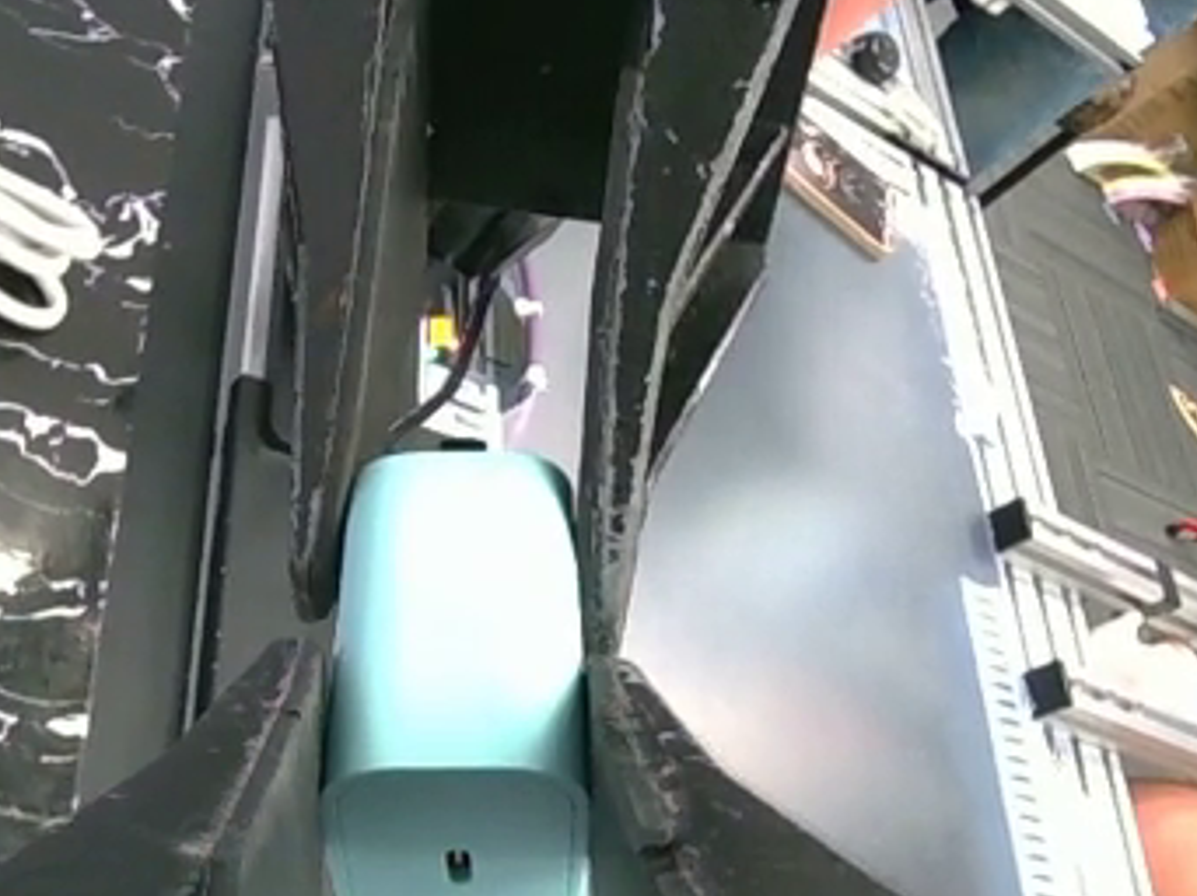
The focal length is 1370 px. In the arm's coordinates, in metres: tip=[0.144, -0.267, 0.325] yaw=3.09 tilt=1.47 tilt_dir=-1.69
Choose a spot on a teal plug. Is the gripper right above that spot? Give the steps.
Teal plug: pixel (453, 740)
Where the gripper would land: (460, 686)
Gap right in the picture ≈ -0.009 m
Gap up in the picture ≈ -0.013 m
Picture right, in the arm's axes = (cos(yaw), sin(yaw)) = (cos(3.09), sin(3.09)) = (-0.999, 0.052)
Picture up, in the arm's axes = (-sin(yaw), cos(yaw)) = (-0.052, -0.999)
Move = gap right * picture right + gap up * picture up = -0.009 * (-0.999, 0.052) + (-0.013) * (-0.052, -0.999) = (0.010, 0.013) m
Goal = tip + move = (0.144, -0.267) + (0.010, 0.013) = (0.154, -0.254) m
Distance to move = sqrt(0.010^2 + 0.013^2) = 0.016 m
Lined up (within 0.02 m)? 0.016 < 0.02, so yes
